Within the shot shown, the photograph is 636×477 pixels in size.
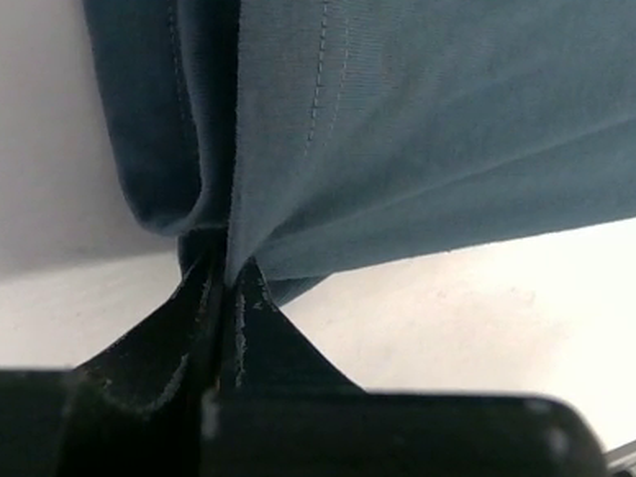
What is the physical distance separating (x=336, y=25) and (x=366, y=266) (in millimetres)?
75

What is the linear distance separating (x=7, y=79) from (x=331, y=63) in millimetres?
64

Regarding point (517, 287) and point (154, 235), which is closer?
point (154, 235)

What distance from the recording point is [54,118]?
0.119 m

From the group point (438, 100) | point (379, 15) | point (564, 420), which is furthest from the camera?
point (438, 100)

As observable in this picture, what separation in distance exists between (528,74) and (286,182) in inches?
2.63

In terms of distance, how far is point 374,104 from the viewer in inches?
5.72

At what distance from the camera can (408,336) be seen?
0.217 meters

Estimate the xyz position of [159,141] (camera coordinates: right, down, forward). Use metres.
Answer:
(-0.033, -0.020, 0.130)

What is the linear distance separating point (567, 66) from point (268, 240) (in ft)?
0.281

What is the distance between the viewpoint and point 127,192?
5.28 inches

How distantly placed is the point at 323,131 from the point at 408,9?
0.032 m

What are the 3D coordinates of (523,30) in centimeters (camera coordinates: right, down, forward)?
(4.7, -4.8, 14.9)

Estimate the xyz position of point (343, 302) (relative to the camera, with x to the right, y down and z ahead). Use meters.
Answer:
(0.007, 0.019, 0.193)

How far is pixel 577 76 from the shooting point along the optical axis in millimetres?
165

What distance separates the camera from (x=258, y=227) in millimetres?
146

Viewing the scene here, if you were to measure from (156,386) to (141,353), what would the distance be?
0.013m

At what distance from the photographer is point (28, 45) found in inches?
4.25

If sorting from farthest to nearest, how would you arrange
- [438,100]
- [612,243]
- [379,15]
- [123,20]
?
1. [612,243]
2. [438,100]
3. [379,15]
4. [123,20]

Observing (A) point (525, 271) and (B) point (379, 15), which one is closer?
(B) point (379, 15)

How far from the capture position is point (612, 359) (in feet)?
0.942

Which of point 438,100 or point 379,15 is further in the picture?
point 438,100

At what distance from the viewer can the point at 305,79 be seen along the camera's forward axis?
0.430ft
